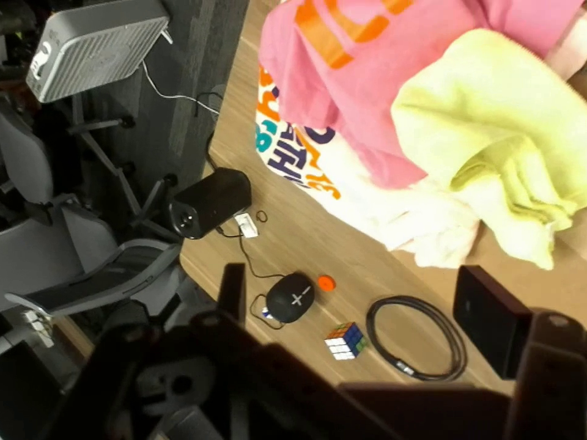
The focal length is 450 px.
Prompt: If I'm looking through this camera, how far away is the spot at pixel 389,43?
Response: Around 34.2 centimeters.

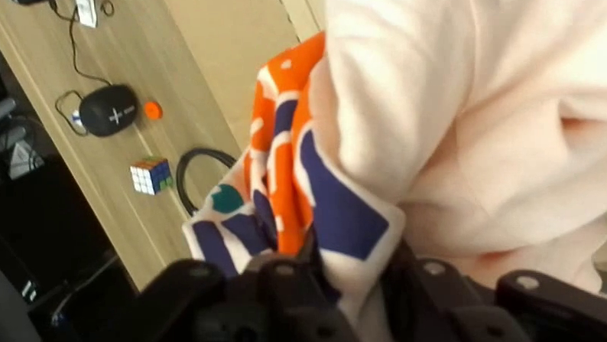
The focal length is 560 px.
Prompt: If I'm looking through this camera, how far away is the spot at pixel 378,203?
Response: Around 13.8 centimeters.

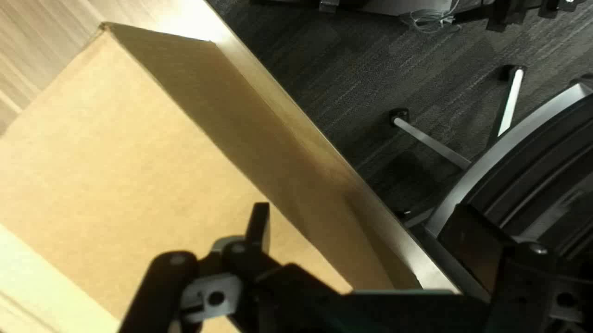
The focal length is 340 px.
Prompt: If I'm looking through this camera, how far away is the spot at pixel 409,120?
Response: Around 119.4 centimeters.

